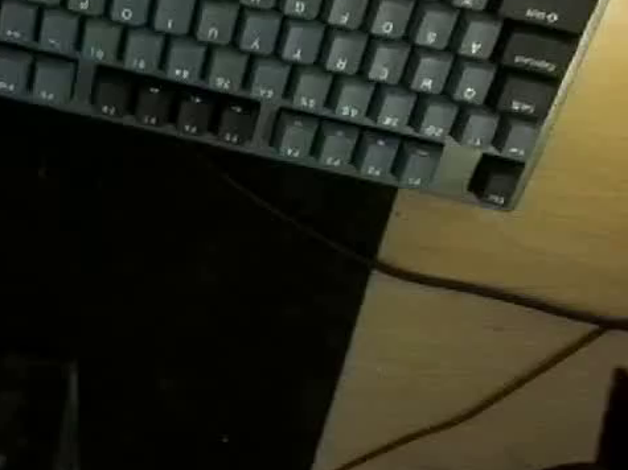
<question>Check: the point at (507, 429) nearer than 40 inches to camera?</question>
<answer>Yes</answer>
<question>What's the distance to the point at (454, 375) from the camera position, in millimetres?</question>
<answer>Approximately 568 millimetres</answer>
